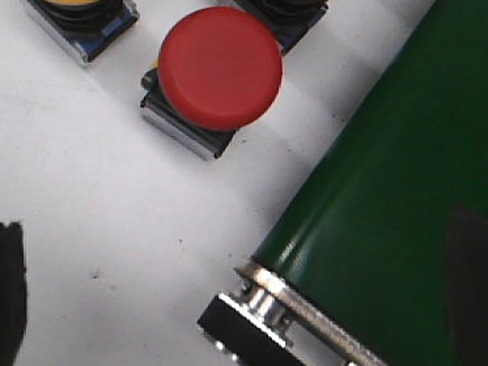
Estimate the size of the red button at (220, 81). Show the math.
Real span ≈ 3.8 cm
Edges: (220, 7), (220, 130)
Span in the image = 130 - 7 = 123 px
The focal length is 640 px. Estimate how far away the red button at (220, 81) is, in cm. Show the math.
Distance from the camera = focal length * real span / span in the image = 640 * 3.8 / 123 = 19.8 cm
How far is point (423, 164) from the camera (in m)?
0.205
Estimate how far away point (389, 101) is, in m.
0.209
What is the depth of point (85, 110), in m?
0.258
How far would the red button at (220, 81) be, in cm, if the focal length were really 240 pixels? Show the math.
Distance from the camera = focal length * real span / span in the image = 240 * 3.8 / 123 = 7.4 cm
